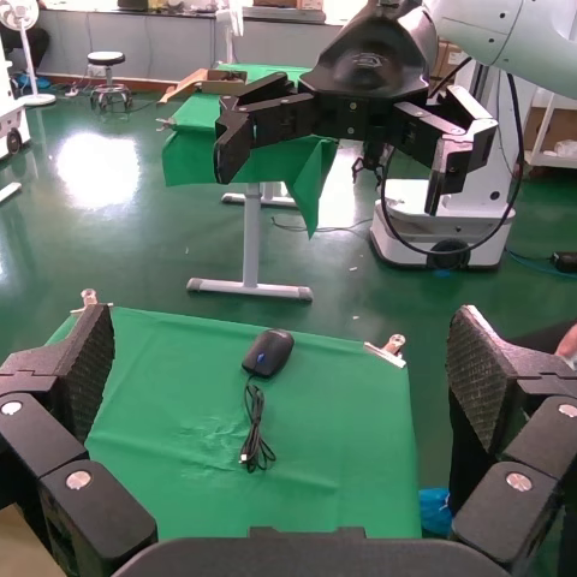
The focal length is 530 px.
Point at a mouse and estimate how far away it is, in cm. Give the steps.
Position in the image: (271, 349)
Edge pixels: (252, 343), (285, 363)
Span in pixels = √((285 − 252)² + (363 − 343)²) = 39 px
Physical span ≈ 6.2 cm
Distance = focal length × physical span / span in pixels = 530 × 6.2 / 39 = 84.3 cm
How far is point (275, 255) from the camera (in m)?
2.732
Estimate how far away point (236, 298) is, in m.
2.409
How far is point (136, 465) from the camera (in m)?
0.672
